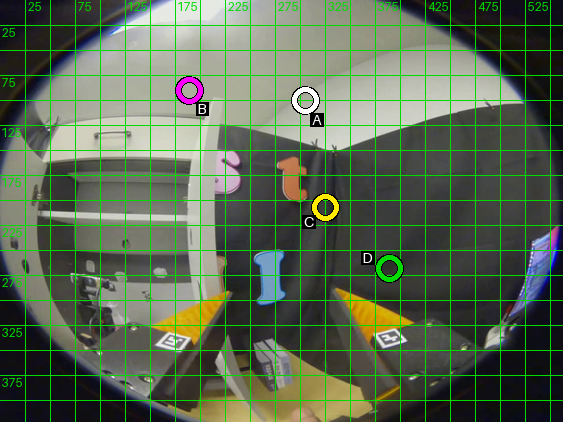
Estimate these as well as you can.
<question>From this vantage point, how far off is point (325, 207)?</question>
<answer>0.97 m.</answer>
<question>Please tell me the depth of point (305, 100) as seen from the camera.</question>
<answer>1.69 m.</answer>
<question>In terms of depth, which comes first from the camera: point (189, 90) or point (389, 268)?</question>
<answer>Point (389, 268).</answer>
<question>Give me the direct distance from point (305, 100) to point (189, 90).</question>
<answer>1.26 m.</answer>
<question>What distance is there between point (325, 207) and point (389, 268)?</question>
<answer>0.48 m.</answer>
